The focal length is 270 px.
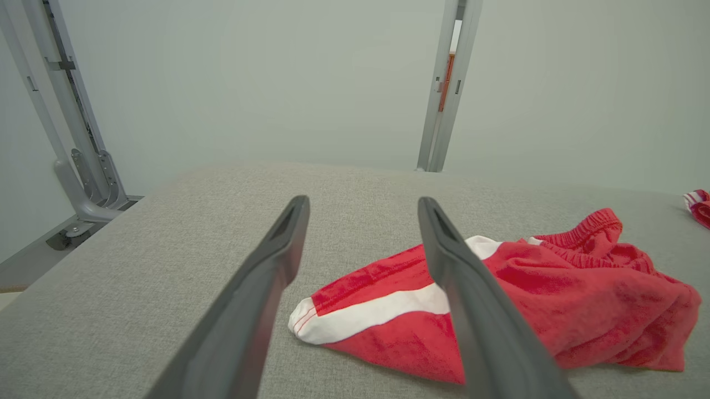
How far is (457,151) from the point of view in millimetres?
800

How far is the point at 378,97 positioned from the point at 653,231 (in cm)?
61.4

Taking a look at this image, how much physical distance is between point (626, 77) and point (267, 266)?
1011 mm

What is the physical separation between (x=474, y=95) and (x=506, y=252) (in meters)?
0.61

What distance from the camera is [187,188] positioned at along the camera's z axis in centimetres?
41.3

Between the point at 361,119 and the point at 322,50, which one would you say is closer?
the point at 322,50

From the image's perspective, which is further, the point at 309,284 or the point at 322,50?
the point at 322,50

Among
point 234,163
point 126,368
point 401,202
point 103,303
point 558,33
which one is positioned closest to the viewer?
point 126,368

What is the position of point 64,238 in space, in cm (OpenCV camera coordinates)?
(-88.2, 14.7, 77.7)

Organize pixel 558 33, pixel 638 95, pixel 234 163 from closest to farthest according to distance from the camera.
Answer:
1. pixel 234 163
2. pixel 558 33
3. pixel 638 95

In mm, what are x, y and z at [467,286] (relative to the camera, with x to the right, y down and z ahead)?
(31, 26, 73)

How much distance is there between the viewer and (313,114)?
0.78 meters

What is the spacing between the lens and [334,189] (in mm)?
414

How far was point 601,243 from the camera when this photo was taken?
0.692ft

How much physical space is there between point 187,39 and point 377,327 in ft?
2.73

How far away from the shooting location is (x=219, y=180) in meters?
0.44

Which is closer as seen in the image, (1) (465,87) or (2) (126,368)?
(2) (126,368)

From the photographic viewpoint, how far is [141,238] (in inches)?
12.15

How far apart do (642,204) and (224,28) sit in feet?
3.16

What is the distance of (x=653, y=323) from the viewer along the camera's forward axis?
17.6cm

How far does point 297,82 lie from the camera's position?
2.414 feet

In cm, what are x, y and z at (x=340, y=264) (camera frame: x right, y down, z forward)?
(-1.5, 7.7, 27.8)

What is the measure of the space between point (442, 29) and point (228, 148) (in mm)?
687
